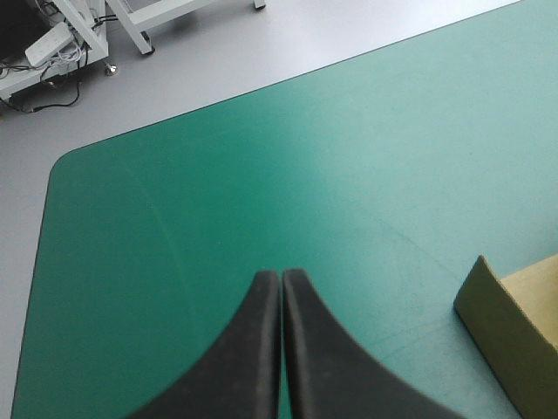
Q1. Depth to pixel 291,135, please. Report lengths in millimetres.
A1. 487

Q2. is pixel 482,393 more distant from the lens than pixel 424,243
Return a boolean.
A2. false

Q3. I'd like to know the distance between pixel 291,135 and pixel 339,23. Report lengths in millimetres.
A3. 1298

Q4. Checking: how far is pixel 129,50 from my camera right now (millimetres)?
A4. 1970

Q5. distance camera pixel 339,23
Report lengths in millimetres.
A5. 1635

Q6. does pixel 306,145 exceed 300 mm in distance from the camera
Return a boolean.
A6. true

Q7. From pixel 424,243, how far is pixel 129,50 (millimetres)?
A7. 1899

